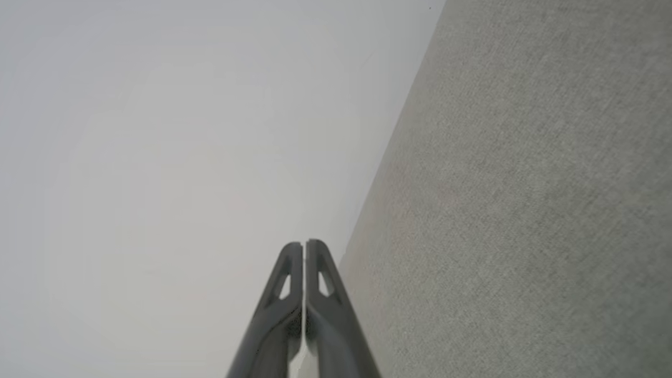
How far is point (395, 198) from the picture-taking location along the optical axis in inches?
13.78

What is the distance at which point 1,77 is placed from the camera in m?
0.43

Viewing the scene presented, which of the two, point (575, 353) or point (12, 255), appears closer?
point (575, 353)

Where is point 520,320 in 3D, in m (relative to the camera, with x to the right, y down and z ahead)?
(0.091, 0.065, 0.185)

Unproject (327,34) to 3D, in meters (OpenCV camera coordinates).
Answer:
(-0.013, -0.224, 0.518)

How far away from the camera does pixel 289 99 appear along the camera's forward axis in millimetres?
553

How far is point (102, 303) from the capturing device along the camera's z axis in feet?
2.04

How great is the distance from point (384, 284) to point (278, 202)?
12.99 inches

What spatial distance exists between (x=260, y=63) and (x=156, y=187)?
264 millimetres

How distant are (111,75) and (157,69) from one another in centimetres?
6.4

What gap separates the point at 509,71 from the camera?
0.23m

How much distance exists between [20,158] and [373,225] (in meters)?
0.53

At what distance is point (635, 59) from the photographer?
0.15 m

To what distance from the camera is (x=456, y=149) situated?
0.26m

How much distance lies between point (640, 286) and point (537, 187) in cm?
6.4

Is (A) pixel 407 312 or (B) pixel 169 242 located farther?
(B) pixel 169 242

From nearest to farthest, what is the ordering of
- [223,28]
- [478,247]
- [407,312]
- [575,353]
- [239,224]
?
[575,353] < [478,247] < [407,312] < [223,28] < [239,224]

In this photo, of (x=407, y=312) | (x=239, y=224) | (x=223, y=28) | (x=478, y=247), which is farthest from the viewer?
(x=239, y=224)

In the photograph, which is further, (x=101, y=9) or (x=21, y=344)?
(x=21, y=344)

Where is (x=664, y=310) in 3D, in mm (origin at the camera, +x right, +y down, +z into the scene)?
(113, 42, 130)

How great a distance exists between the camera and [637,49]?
0.15m

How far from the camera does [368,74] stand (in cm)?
55.1

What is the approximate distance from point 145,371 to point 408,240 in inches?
27.47
